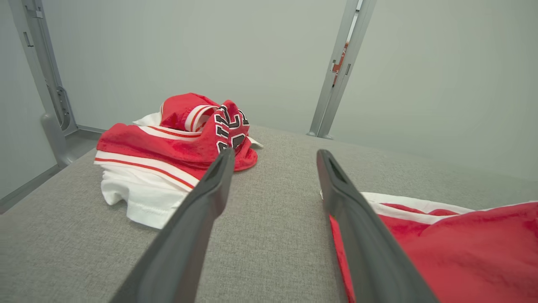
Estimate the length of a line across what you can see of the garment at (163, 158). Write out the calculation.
Real span ≈ 18.8 cm
Edge pixels: (105, 198), (238, 108)
Apparent span = sqrt((238 - 105)^2 + (198 - 108)^2) = 161 px
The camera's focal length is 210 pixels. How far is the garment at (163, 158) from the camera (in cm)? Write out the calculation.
Distance = focal length * real span / apparent span = 210 * 18.8 / 161 = 24.5 cm
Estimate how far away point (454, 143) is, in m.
0.748
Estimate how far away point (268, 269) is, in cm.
19.5
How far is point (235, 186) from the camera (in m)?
0.278
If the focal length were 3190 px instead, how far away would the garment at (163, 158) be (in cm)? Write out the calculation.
Distance = focal length * real span / apparent span = 3190 * 18.8 / 161 = 372.5 cm
